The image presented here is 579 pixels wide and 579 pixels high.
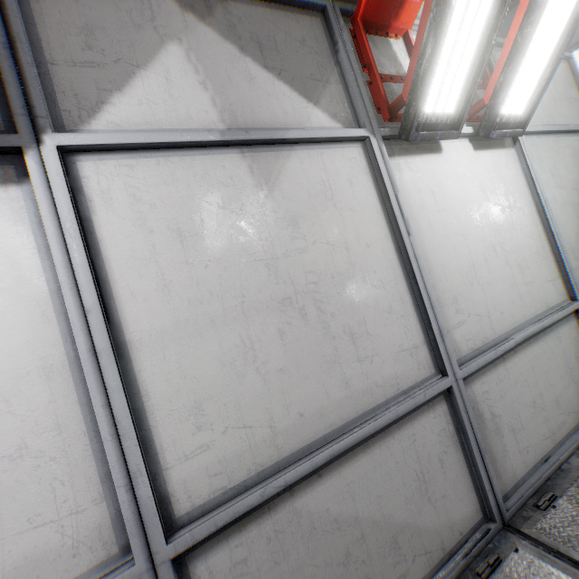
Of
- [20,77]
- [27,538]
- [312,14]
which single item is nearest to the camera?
[27,538]

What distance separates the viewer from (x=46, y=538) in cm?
112

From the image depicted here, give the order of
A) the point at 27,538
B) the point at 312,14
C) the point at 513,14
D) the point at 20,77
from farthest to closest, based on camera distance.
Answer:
the point at 513,14 → the point at 312,14 → the point at 20,77 → the point at 27,538

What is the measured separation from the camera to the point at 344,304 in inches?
72.6

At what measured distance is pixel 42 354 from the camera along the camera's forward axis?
121 centimetres

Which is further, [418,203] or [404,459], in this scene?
[418,203]

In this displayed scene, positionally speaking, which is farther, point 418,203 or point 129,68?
point 418,203

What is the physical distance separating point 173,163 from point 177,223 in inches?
13.3

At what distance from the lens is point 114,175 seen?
143 cm

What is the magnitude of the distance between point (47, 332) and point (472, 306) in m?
2.73

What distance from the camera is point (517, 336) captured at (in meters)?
2.41

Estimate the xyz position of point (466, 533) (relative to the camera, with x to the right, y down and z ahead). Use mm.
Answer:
(1177, 1623, 1927)

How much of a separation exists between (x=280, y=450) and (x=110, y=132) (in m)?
1.82

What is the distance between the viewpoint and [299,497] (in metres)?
1.53

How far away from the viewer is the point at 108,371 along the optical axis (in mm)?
1242

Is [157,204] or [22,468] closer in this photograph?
[22,468]

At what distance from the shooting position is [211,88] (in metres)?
1.72

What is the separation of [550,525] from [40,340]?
124 inches

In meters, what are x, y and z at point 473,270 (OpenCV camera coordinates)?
(1.53, -0.15, 2.41)

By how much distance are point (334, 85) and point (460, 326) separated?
2037mm

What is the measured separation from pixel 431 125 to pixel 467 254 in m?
1.06

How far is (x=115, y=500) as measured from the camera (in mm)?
1223

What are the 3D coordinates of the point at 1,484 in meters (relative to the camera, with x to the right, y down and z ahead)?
(-1.09, 0.74, 1.10)
